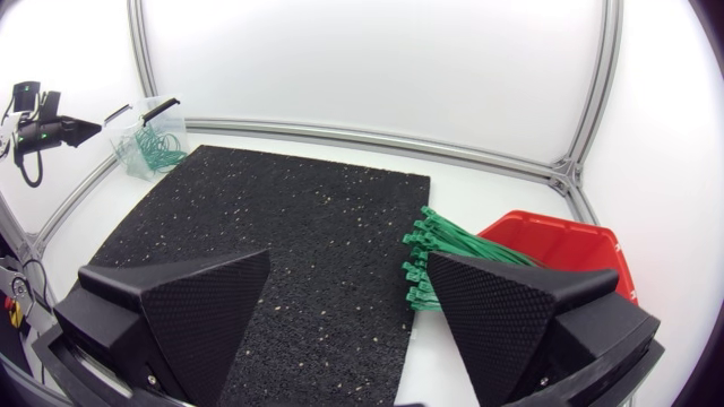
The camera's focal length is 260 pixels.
Q1. How far apart are the red box near (x=561, y=244) and pixel (x=308, y=118) in real space, point to point? Give it in cm. Just the number.
A1. 61.2

Q2. Give me the depth of pixel (x=147, y=270). Give it in cm. Just the number.
A2. 5.6

Q3. Depth to the red box near (x=561, y=244), please. Give it in cm. Just the number.
A3. 25.9

Q4. What's the distance from my viewpoint to pixel (x=540, y=75)? Give it in cm. Just the number.
A4. 40.0

Q5. Which has the lower depth value, pixel (x=480, y=361) or pixel (x=494, y=48)?
A5. pixel (x=480, y=361)

Q6. What's the camera's distance to pixel (x=148, y=88)? Give it in cm. Just the number.
A6. 66.3

Q7. How long would a straight line from pixel (x=148, y=88) to pixel (x=369, y=158) be? Give it in cm. Just the number.
A7. 83.7

